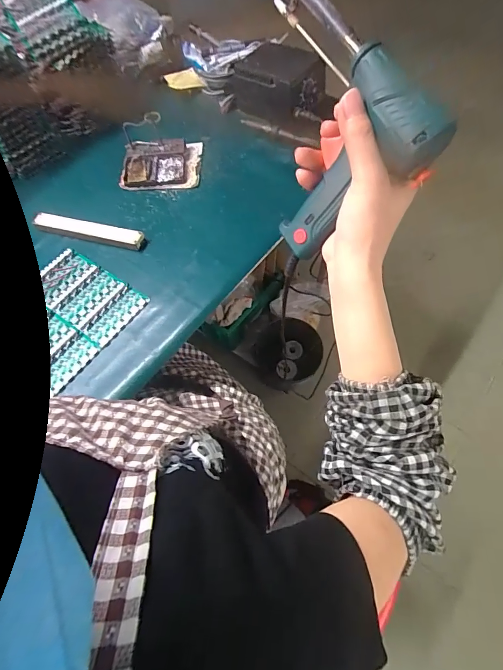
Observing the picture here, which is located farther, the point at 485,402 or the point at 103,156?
the point at 485,402

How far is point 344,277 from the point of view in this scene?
291mm

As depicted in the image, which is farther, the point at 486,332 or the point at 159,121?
the point at 486,332

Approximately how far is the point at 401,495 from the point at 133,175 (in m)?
0.673

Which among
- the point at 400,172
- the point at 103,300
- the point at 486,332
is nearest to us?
the point at 400,172

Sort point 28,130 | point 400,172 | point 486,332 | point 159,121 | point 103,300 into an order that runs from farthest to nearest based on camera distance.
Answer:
point 486,332
point 159,121
point 28,130
point 103,300
point 400,172

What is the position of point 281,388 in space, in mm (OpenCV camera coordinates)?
(97, 171, 1178)

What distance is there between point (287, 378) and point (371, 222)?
0.946 metres

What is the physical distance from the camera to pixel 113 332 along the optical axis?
540 mm

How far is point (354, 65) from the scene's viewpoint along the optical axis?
0.263 meters

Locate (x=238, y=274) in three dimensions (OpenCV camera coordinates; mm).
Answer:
(-20, -96, 586)

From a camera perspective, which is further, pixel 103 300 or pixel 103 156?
pixel 103 156

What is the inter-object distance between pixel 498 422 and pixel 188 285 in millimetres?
1091

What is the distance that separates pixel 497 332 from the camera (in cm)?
130.8

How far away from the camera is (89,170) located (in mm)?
740

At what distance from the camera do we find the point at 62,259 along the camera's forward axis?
0.600m

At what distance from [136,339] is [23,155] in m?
0.453

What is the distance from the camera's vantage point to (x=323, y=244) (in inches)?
12.35

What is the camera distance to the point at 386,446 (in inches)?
11.54

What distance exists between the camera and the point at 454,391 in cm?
119.3

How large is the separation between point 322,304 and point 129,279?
29.68 inches

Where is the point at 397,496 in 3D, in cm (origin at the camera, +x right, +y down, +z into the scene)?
(11.1, 12.3, 28.0)

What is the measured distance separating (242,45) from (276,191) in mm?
345
